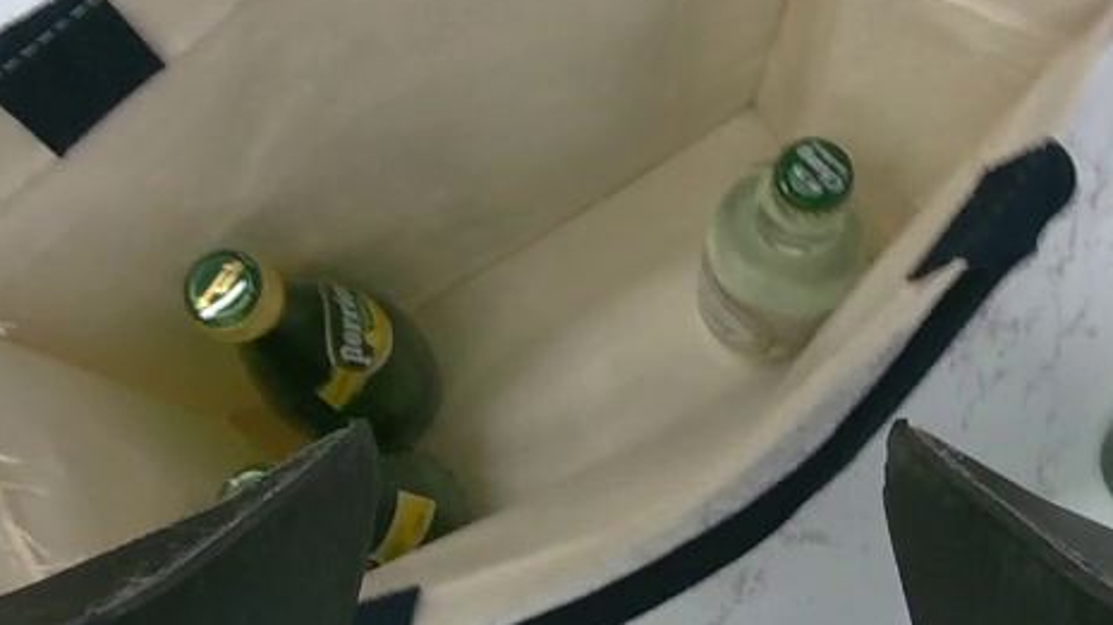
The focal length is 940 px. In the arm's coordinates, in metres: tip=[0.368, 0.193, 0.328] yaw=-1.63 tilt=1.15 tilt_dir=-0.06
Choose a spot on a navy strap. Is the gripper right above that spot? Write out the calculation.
Navy strap: at (1004, 216)
Where the gripper would land: (626, 504)
Offset right in the image: about 0.087 m
Offset up in the image: about 0.064 m
Image right, in the arm's axes = (cos(yaw), sin(yaw)) = (cos(-1.63), sin(-1.63)) = (-0.059, -0.998)
Image up, in the arm's axes = (-sin(yaw), cos(yaw)) = (0.998, -0.059)
Move = offset right * image right + offset up * image up = 0.087 * (-0.059, -0.998) + 0.064 * (0.998, -0.059) = (0.059, -0.091) m
Goal = tip + move = (0.368, 0.193) + (0.059, -0.091) = (0.427, 0.102) m
Length of the move = sqrt(0.059^2 + (-0.091)^2) = 0.108 m
Lined up (within 0.02 m)? 0.108 >= 0.02, so no
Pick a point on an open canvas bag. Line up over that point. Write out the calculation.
Open canvas bag: at (479, 41)
Where the gripper would land: (626, 504)
Offset right in the image: about -0.052 m
Offset up in the image: about 0.166 m
Image right, in the arm's axes = (cos(yaw), sin(yaw)) = (cos(-1.63), sin(-1.63)) = (-0.059, -0.998)
Image up, in the arm's axes = (-sin(yaw), cos(yaw)) = (0.998, -0.059)
Move = offset right * image right + offset up * image up = -0.052 * (-0.059, -0.998) + 0.166 * (0.998, -0.059) = (0.169, 0.042) m
Goal = tip + move = (0.368, 0.193) + (0.169, 0.042) = (0.537, 0.235) m
Length of the move = sqrt(0.169^2 + 0.042^2) = 0.174 m
Already lined up (within 0.02 m)? 0.174 >= 0.02, so no
